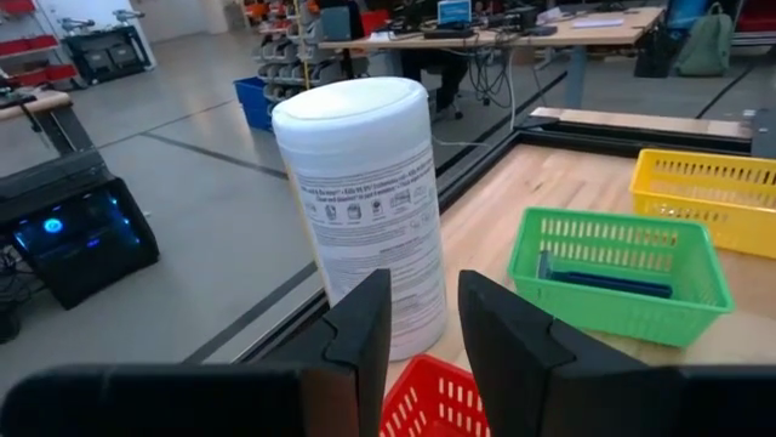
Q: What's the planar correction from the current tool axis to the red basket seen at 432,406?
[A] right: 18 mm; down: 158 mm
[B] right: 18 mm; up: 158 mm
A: A
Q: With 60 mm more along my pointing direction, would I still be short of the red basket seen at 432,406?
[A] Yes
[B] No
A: A
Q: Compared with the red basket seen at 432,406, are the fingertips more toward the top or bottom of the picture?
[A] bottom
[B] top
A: B
